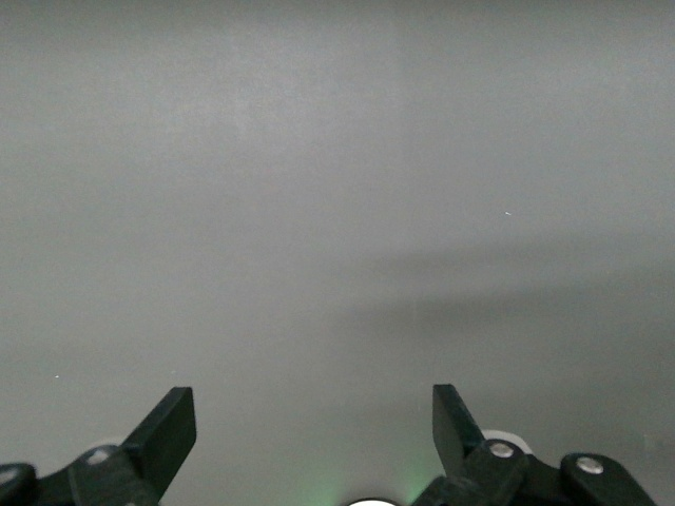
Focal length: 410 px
1. Between the spot at (178, 441) and the spot at (499, 453), which is further from where the shot was taken? Reply in plain English.
The spot at (178, 441) is more distant.
2. Report the depth value at the spot at (622, 167). Round it. Reply in plain English.
Its depth is about 54 cm.
3. Tell me the distance between the camera and the spot at (132, 190). Round it. Reply in plain English.
I'd say 56 cm.
4. What's the z-distance of the spot at (214, 354) from the camera? Round it. Reply in plain English.
Approximately 61 cm.
